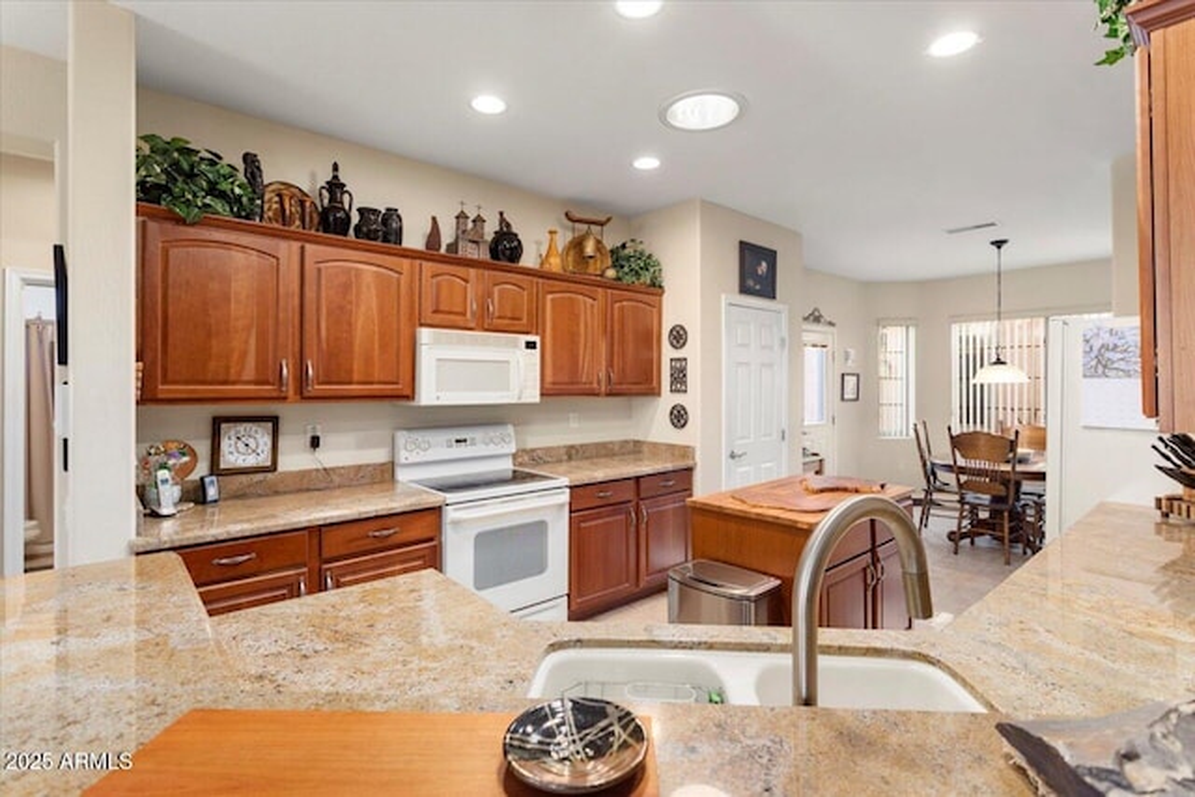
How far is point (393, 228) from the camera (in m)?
2.982
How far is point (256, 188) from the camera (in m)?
2.582
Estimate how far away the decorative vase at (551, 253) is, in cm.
370.4
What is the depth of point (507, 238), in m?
3.445
